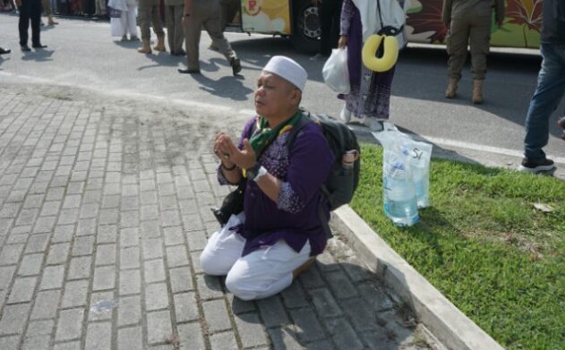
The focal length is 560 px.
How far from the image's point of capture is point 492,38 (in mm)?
8611

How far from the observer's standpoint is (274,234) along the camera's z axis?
3070mm

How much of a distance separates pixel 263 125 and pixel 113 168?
228cm

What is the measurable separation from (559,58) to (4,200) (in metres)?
4.50

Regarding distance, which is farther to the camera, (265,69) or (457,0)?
(457,0)

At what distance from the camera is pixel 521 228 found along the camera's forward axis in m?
3.67

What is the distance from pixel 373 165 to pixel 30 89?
5331 millimetres

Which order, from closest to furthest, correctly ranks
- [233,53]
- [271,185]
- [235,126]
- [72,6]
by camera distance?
[271,185] → [235,126] → [233,53] → [72,6]

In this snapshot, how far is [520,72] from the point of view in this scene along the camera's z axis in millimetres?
8898

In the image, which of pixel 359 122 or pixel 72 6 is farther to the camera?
pixel 72 6

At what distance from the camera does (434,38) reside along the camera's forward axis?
29.8 feet

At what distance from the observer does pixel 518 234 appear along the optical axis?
3.60 meters

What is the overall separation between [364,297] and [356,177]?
2.18ft

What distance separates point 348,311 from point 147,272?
1.20 metres

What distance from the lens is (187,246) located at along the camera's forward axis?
359 cm

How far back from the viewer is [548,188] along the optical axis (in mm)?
4201

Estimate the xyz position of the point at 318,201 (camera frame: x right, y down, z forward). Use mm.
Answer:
(198, 149, 3087)

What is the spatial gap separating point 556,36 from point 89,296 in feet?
12.7

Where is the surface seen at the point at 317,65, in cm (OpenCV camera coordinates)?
(59, -186, 944)

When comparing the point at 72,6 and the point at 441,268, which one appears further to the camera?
the point at 72,6

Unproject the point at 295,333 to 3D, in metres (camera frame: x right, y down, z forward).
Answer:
(0.07, 0.78, 2.75)

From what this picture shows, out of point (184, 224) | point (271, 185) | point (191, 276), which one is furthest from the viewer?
point (184, 224)

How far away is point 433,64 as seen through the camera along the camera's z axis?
9.70 m
